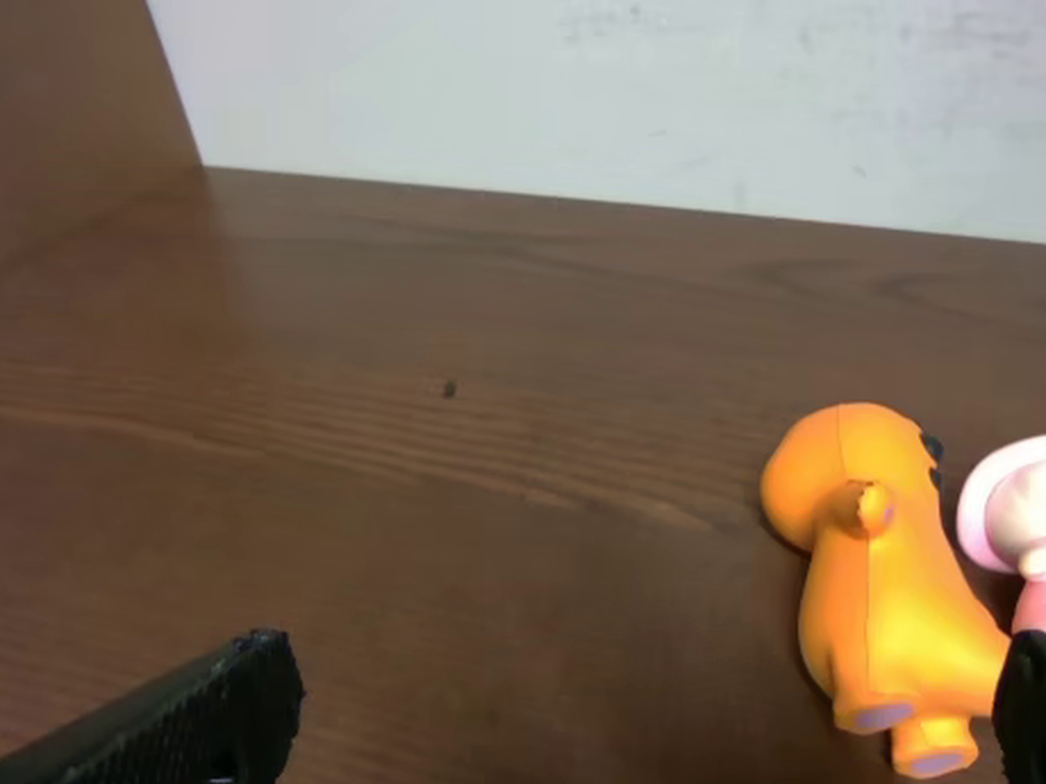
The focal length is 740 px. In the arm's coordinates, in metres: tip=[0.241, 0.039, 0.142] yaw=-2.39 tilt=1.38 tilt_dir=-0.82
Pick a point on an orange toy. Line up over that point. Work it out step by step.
Orange toy: pixel (906, 644)
Where the gripper would land: below the picture
Error right in the picture ≈ 0.085 m
Error up in the picture ≈ 0.081 m
Picture right, in the arm's axes = (cos(yaw), sin(yaw)) = (cos(-2.39), sin(-2.39)) = (-0.731, -0.683)
Picture up, in the arm's axes = (-sin(yaw), cos(yaw)) = (0.683, -0.731)
Move = error right · picture right + error up · picture up = 0.085 · (-0.731, -0.683) + 0.081 · (0.683, -0.731) = (-0.007, -0.117) m
Target = tip + move = (0.241, 0.039) + (-0.007, -0.117) = (0.234, -0.078) m
Length of the move = √((-0.007)² + (-0.117)²) = 0.117 m
Lined up before moving (within 0.02 m)? 0.117 ≥ 0.02, so no
